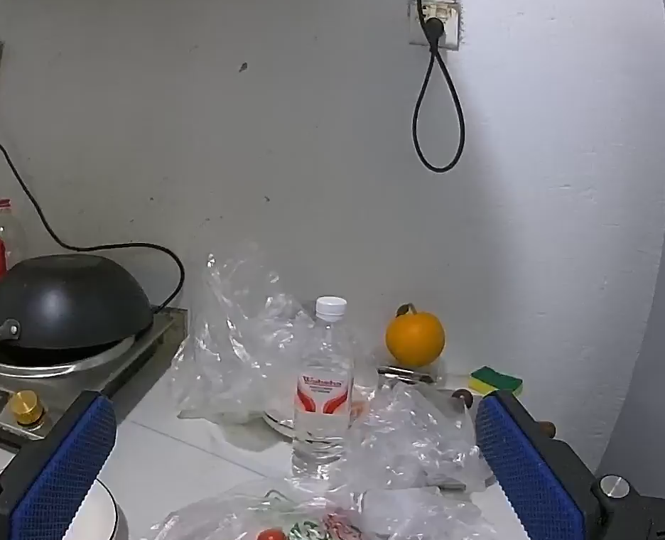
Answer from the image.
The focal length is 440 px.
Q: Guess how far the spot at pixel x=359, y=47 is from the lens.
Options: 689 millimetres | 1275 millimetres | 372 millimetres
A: 689 millimetres
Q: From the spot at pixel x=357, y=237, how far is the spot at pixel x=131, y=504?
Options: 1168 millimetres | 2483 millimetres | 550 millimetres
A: 550 millimetres
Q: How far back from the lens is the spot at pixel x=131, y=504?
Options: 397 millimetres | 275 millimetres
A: 397 millimetres
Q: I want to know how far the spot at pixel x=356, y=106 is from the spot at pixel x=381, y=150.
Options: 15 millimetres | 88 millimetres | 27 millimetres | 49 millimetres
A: 88 millimetres
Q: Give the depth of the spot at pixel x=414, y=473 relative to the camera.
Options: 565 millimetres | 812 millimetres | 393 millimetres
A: 393 millimetres
